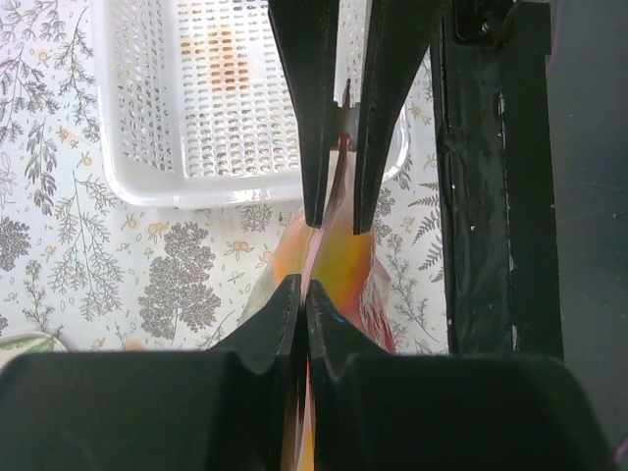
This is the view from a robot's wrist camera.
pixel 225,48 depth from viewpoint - 17.5 inches
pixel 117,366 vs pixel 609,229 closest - Pixel 117,366
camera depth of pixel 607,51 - 17.8 inches
